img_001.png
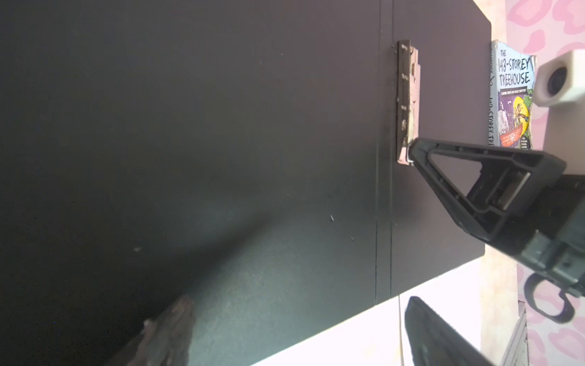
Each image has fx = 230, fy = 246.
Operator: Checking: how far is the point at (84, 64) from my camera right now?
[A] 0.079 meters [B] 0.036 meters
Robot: A
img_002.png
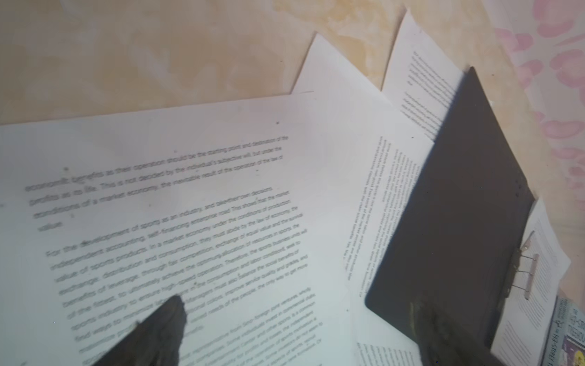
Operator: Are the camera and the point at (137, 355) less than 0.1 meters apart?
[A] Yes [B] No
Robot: A
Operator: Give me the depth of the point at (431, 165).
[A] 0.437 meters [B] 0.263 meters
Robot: B
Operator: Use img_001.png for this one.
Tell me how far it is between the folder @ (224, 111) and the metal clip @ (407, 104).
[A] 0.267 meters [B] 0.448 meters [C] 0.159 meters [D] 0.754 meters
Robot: C
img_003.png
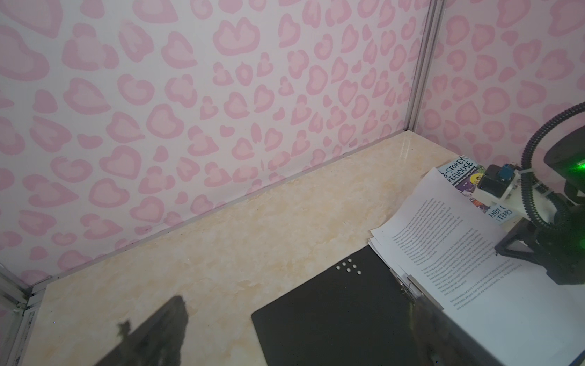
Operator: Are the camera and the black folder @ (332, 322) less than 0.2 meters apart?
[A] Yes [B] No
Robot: B
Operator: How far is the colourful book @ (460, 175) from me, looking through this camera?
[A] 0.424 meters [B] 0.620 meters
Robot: B
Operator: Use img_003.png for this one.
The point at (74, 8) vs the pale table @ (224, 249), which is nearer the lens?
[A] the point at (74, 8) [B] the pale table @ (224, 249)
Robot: A
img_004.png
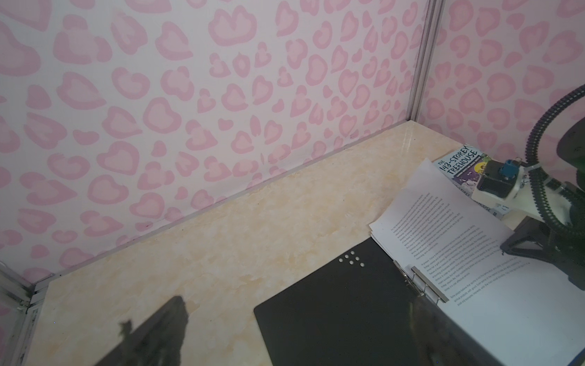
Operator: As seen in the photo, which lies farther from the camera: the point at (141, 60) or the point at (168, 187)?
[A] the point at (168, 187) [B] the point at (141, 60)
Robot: A
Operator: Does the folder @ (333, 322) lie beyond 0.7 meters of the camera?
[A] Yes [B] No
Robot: B
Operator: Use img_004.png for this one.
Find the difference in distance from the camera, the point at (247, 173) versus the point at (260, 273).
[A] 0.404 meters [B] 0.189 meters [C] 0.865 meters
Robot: B
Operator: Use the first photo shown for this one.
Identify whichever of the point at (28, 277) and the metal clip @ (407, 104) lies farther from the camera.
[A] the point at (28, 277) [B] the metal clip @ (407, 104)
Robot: B
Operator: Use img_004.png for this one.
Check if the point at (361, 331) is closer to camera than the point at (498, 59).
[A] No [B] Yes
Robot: B
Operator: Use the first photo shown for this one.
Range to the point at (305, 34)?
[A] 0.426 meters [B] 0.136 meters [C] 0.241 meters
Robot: B
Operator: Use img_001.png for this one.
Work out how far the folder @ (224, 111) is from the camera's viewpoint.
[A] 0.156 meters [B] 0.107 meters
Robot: B
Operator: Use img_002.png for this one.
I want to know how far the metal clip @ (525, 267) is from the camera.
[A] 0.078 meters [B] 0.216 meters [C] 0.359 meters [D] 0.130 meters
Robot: C
